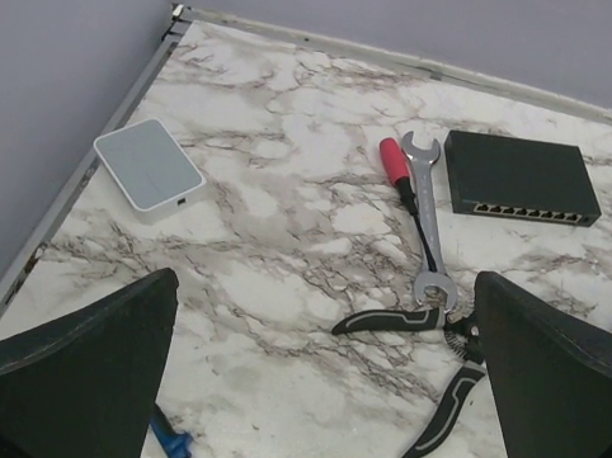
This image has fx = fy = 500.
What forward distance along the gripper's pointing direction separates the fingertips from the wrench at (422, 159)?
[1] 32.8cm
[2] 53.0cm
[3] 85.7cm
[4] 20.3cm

[1] 32.8cm

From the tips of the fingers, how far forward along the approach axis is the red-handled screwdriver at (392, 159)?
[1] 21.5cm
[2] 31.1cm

[2] 31.1cm

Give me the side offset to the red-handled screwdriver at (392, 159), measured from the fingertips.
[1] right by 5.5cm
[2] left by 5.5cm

[1] right by 5.5cm

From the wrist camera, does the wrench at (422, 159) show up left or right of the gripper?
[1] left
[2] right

[2] right

